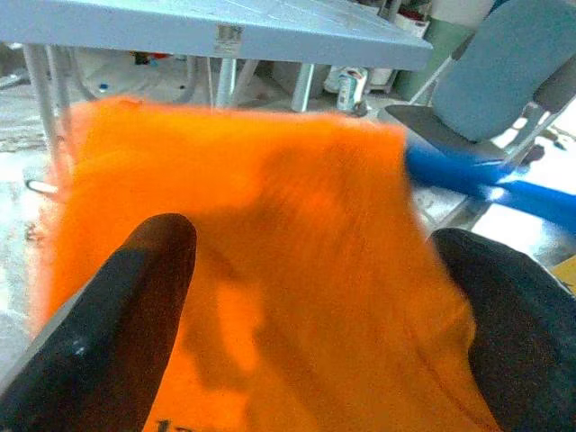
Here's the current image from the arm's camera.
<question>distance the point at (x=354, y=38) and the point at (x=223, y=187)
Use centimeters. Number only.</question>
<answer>52.7</answer>
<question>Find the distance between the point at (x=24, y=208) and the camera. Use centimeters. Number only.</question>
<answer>104.8</answer>
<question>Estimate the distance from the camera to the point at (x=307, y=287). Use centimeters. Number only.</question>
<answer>9.9</answer>
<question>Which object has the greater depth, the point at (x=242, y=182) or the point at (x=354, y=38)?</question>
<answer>point at (x=354, y=38)</answer>
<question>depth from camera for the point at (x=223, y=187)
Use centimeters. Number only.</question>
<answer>10.0</answer>
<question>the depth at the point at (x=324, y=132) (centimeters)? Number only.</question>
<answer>9.2</answer>
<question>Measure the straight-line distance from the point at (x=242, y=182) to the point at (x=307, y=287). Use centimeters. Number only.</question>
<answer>3.4</answer>
